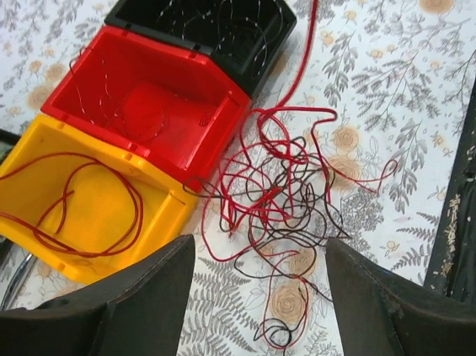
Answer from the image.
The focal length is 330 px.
Depth estimate for the red plastic bin @ 152,98, please. Reply in plain English.

The z-distance from the camera to the red plastic bin @ 152,98 is 0.42 meters.

Depth estimate for the yellow bin @ 99,215, please. Reply in plain English.

The z-distance from the camera to the yellow bin @ 99,215 is 0.38 meters.

Depth estimate for the black plastic bin @ 242,34, please. Reply in plain English.

The z-distance from the camera to the black plastic bin @ 242,34 is 0.42 meters.

